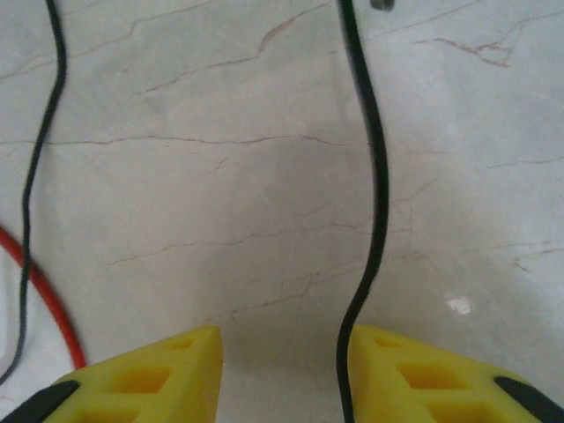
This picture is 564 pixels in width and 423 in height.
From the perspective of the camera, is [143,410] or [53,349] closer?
[143,410]

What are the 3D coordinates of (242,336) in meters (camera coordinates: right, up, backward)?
(-0.010, -0.035, -0.098)

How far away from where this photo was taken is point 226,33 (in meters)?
0.087

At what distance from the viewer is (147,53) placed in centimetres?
9.0

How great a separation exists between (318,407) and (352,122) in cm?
7.9

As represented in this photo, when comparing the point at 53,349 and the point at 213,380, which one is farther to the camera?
the point at 53,349

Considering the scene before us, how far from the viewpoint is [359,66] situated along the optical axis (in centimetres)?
8.4

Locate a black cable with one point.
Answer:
(381, 203)

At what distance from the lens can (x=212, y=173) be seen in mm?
92

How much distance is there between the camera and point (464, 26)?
8.0 cm

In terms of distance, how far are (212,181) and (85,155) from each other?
0.038 m

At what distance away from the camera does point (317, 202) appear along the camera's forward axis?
9.0cm

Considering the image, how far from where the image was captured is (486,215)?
8.5 cm

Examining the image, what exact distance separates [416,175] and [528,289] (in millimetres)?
40

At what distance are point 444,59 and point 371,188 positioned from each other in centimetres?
3.5

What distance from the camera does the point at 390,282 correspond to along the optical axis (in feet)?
0.296

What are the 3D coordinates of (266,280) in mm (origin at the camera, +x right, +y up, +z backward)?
(-3, -19, -95)

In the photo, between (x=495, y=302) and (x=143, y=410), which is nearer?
(x=143, y=410)
